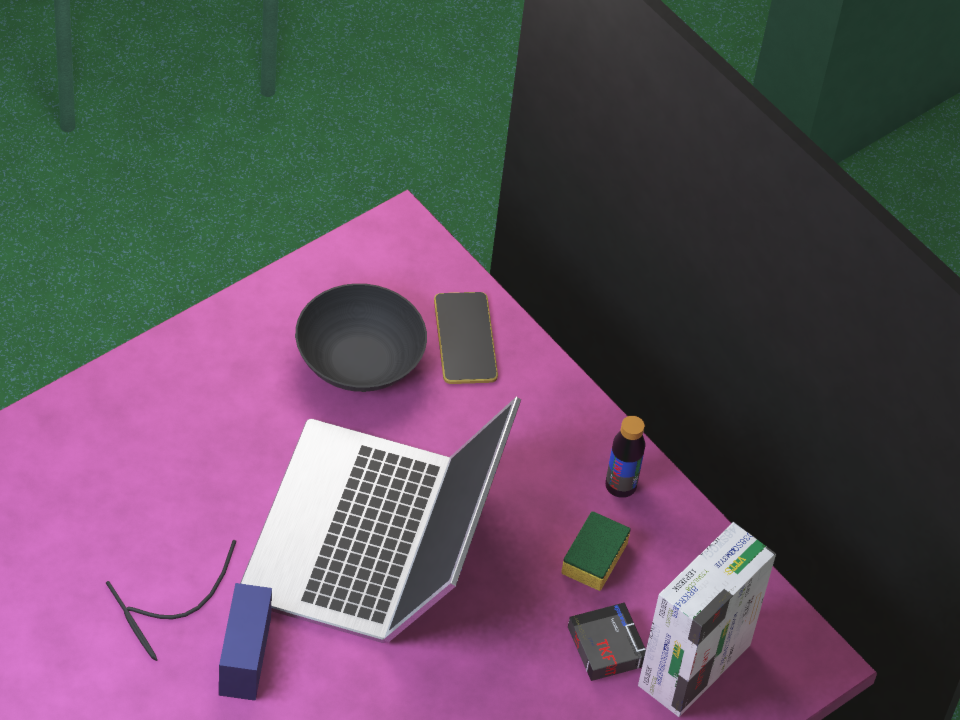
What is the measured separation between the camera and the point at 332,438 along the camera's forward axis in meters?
4.018

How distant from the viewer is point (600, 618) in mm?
3858

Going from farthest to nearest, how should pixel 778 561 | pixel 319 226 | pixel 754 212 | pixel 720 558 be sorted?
pixel 319 226 → pixel 778 561 → pixel 754 212 → pixel 720 558

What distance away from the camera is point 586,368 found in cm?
456.1

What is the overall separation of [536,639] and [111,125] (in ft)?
6.424

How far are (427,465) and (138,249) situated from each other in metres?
1.456

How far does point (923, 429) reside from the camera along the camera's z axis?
3.882m

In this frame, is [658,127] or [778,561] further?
[778,561]

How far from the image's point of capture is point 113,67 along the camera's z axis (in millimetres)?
5575

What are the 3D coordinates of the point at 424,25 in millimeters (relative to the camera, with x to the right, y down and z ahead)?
(-106, -641, 5703)

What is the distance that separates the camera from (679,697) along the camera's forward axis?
3.776 meters

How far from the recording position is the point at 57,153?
5.435m

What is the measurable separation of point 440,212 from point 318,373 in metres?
1.431

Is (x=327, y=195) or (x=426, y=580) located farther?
(x=327, y=195)

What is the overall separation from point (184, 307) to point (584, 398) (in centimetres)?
132.1

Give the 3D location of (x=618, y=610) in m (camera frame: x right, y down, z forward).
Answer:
(0.180, 0.325, 3.868)

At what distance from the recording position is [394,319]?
162.70 inches
